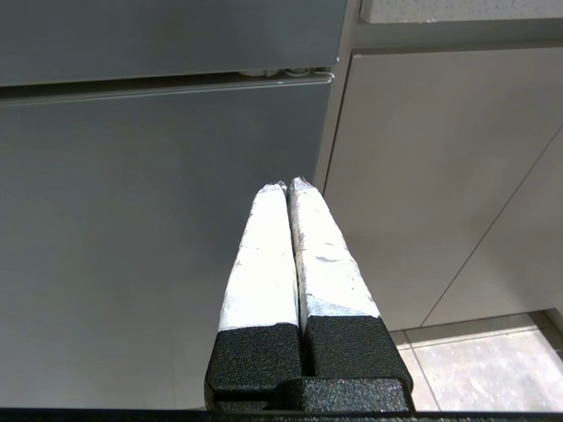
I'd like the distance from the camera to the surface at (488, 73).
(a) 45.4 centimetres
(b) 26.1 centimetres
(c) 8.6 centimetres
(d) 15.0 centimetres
a
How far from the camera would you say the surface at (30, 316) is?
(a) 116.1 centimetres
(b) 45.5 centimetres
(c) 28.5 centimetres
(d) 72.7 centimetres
b
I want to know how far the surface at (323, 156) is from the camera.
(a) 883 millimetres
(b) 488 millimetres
b
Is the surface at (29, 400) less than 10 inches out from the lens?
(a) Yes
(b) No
b
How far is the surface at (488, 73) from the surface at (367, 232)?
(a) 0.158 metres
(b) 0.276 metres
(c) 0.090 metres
b
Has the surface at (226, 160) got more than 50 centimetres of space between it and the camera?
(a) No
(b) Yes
a
